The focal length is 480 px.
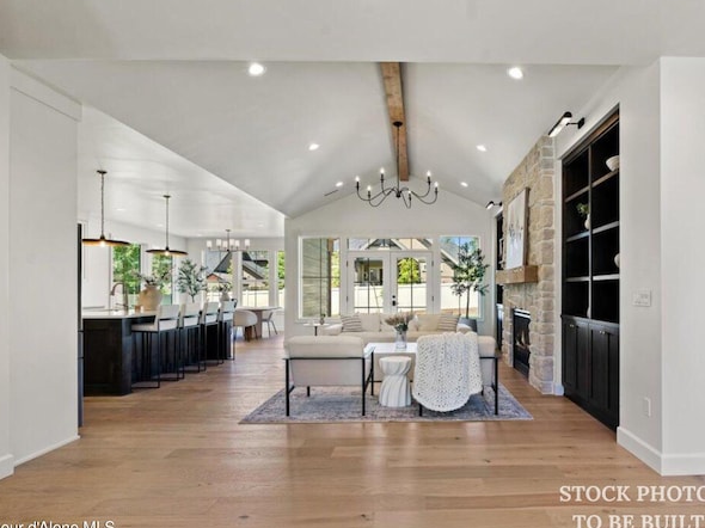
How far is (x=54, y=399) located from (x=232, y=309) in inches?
190

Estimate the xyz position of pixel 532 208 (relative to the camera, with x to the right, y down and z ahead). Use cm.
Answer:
(221, -68, 591)

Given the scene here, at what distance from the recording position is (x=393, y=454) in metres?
3.41

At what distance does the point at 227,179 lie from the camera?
6400 millimetres

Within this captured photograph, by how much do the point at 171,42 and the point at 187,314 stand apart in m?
4.64

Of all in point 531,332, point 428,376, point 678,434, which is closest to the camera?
point 678,434

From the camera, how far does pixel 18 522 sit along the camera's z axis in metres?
2.51

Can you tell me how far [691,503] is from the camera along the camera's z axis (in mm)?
2616

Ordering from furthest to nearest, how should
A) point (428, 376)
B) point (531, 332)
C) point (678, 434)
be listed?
point (531, 332), point (428, 376), point (678, 434)

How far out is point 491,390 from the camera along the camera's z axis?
17.9ft

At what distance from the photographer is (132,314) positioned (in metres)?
5.71

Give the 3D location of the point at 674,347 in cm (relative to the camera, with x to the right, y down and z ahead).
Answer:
(202, 52, 300)

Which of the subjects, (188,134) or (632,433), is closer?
(632,433)

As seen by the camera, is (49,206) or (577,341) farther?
(577,341)

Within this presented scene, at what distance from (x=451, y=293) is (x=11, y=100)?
8.17 m

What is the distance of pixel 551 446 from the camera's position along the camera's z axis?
3546 millimetres

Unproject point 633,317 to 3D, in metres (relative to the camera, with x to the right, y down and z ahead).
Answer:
(1.97, 0.37, 3.35)

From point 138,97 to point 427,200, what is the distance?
6.89 m

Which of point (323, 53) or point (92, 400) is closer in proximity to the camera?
point (323, 53)

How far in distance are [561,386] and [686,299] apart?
8.07ft

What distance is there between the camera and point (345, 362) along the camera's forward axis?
456 cm

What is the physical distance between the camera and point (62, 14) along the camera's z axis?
8.71ft

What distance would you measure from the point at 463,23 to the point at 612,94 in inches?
74.7
